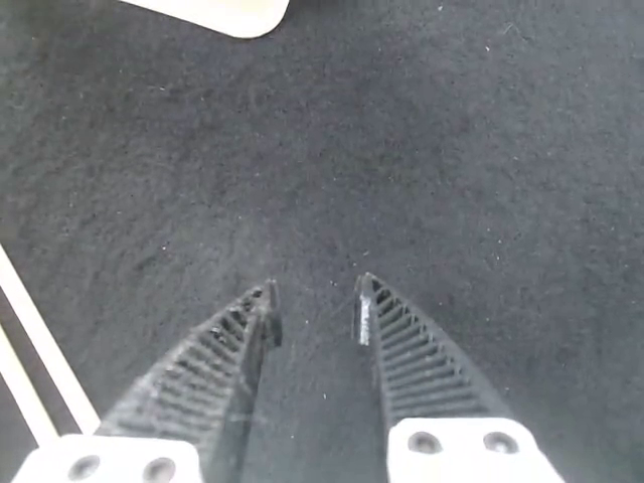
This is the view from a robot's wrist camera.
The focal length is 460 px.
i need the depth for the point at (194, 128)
Approx. 186 mm
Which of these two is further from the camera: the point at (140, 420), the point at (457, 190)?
The point at (457, 190)
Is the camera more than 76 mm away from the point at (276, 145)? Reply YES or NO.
YES
